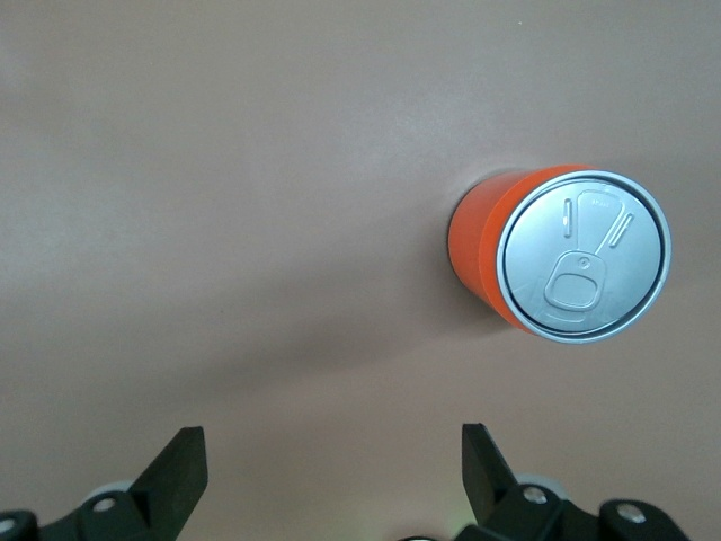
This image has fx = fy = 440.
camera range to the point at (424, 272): 617 mm
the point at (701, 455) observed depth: 652 mm
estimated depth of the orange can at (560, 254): 410 mm
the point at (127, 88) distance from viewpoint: 584 mm
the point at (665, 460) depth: 655 mm
